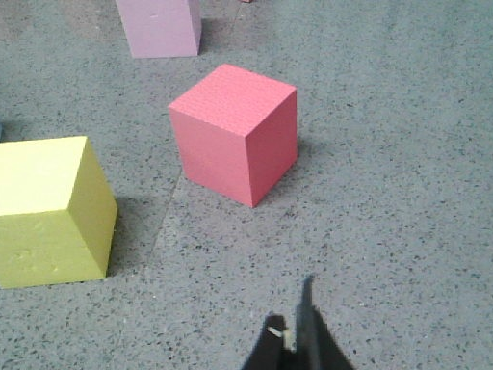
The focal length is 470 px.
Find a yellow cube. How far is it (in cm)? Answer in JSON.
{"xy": [48, 202], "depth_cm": 24.4}
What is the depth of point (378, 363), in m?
0.247
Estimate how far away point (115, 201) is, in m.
0.318
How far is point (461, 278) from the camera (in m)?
0.282
